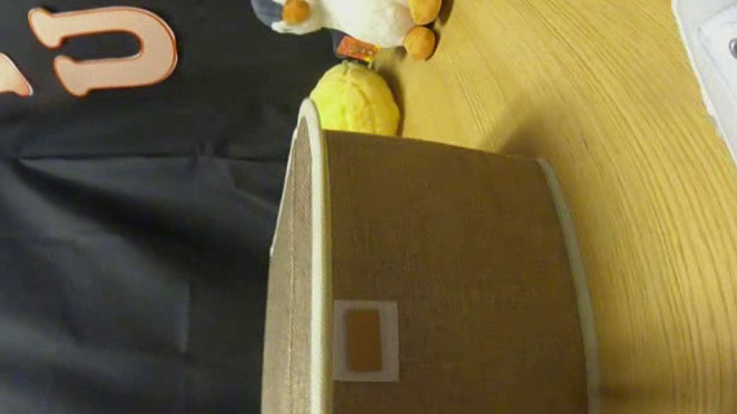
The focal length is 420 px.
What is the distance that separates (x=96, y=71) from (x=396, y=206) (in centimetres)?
88.1

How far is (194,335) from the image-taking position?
0.913 meters

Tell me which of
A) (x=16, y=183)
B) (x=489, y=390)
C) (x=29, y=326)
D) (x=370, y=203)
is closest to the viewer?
(x=489, y=390)

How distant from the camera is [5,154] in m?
0.969

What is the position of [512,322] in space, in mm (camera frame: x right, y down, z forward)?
(76, 64, 201)

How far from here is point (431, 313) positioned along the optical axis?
0.624 feet

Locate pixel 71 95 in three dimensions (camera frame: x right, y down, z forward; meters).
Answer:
(-0.681, -0.343, 0.810)

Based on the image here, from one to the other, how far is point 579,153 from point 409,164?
0.120 meters

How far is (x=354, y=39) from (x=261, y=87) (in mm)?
461

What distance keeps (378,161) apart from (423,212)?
4.0 centimetres

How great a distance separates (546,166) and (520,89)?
8.8 centimetres

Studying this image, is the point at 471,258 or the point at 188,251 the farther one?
the point at 188,251

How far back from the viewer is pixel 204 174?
1.052 metres

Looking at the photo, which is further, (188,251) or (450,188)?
(188,251)

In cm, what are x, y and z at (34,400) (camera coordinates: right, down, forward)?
(-84.2, 55.6, 72.7)

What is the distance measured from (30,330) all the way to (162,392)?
43.0 cm

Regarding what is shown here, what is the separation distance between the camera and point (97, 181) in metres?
1.000

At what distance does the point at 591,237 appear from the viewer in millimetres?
237

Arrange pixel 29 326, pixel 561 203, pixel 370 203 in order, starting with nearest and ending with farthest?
pixel 370 203 → pixel 561 203 → pixel 29 326

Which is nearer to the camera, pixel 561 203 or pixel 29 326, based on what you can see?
pixel 561 203

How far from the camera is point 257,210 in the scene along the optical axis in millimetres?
1067

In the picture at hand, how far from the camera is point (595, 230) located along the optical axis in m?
0.234

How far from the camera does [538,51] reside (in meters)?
0.295
